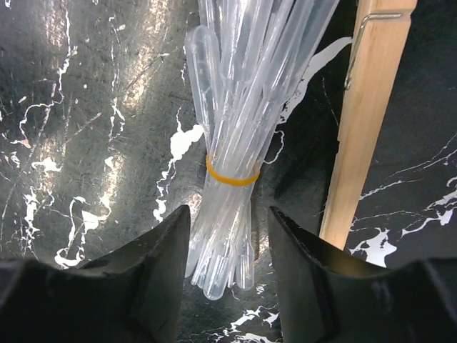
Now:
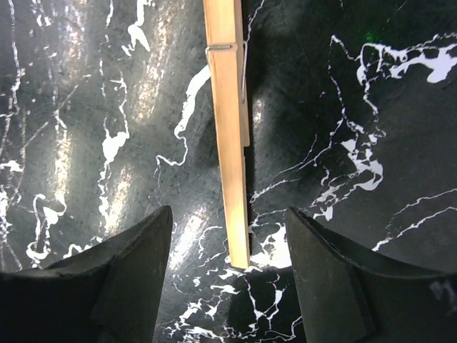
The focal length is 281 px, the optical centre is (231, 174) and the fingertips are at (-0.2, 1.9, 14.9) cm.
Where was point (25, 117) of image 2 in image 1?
[70, 107]
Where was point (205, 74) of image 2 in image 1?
[329, 54]
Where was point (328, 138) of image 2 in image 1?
out of view
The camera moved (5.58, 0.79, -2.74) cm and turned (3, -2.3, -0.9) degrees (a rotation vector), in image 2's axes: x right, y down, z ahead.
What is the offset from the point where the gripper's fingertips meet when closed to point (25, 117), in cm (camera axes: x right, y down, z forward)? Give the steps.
Match in image 1: (70, 107)
Lens distortion: small
Without the rotation = (70, 107) rotated by (-3, 2.3, 0.9) degrees = (87, 121)
Parallax in x = 87 - 25 = 62 px
Pixels from centre = 87 - 231 = -144 px
Depth = (focal length * move right - pixels from centre * move ahead) / parallax = (281 * 5.58 - (-144) * (-2.74)) / 62 = (1567.98 - 394.56) / 62 = 1173.42 / 62 = 18.9 cm
Right of the camera ~ -14.1 cm
Down from the camera ~ -3.9 cm
From the fingertips = (right, down, depth) - fingertips = (-14.1, -3.9, 18.9) - (-0.2, 1.9, 14.9) = (-13.9, -5.8, 4.0) cm
If I closed now, would that point be between the fingertips? no
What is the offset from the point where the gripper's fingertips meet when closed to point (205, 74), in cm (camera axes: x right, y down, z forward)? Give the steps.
Match in image 1: (329, 54)
Lens distortion: small
Without the rotation = (329, 54) rotated by (-3, 2.3, 0.9) degrees = (341, 71)
Parallax in x = 341 - 205 = 136 px
Pixels from centre = 341 - 231 = 110 px
Depth = (focal length * move right - pixels from centre * move ahead) / parallax = (281 * 5.58 - 110 * (-2.74)) / 136 = (1567.98 - (-301.4)) / 136 = 1869.38 / 136 = 13.7 cm
Right of the camera = (x - centre x) * depth / focal length = (205 - 231) * 13.7 / 281 = -1.3 cm
Down from the camera = (y - centre y) * depth / focal length = (74 - 174) * 13.7 / 281 = -4.9 cm
From the fingertips = (right, down, depth) - fingertips = (-1.3, -4.9, 13.7) - (-0.2, 1.9, 14.9) = (-1.1, -6.8, -1.2) cm
If I closed now, would that point be between the fingertips? no
